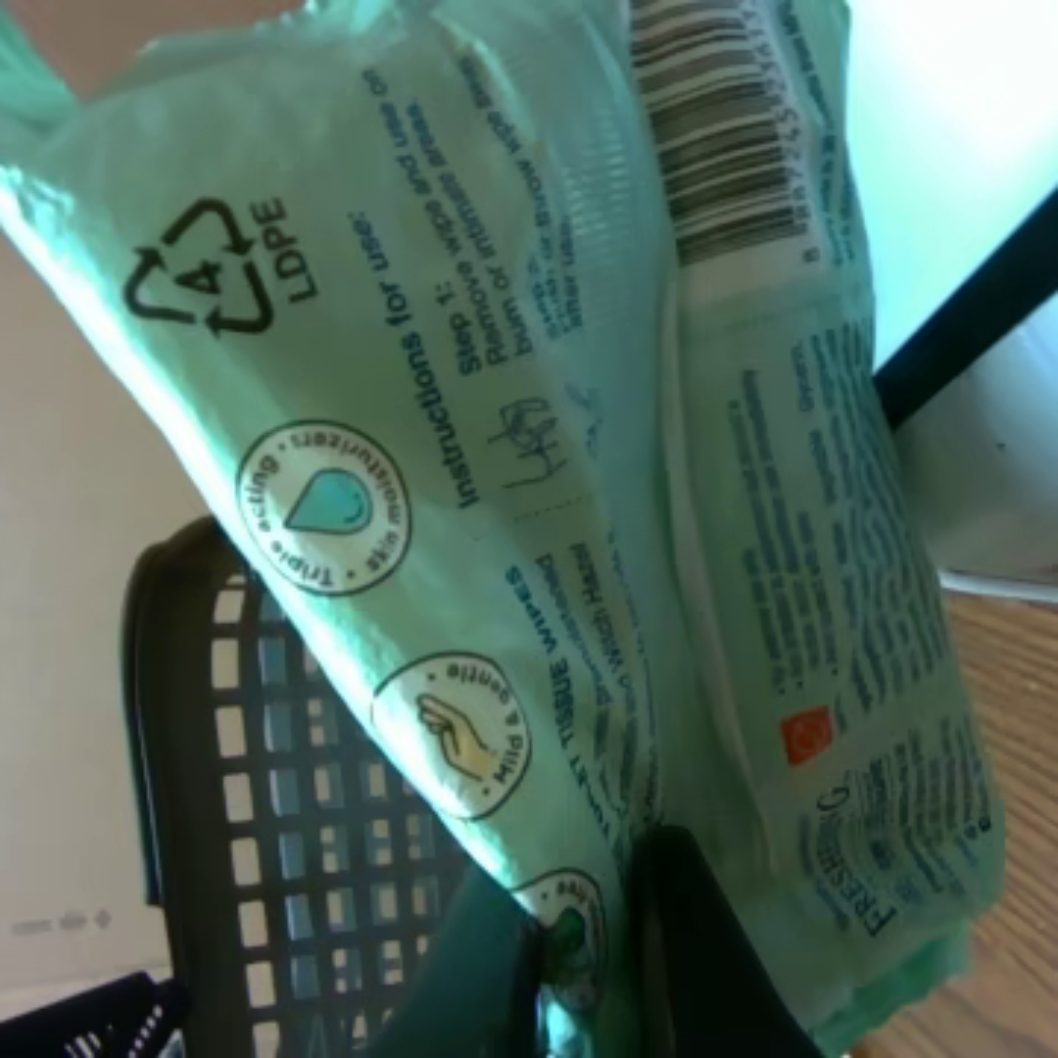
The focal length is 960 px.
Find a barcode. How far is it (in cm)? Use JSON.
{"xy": [697, 54], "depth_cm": 9.1}
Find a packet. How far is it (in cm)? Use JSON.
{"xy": [483, 407], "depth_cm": 7.5}
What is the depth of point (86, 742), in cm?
94.5
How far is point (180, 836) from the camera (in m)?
0.485
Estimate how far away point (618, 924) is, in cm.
7.9
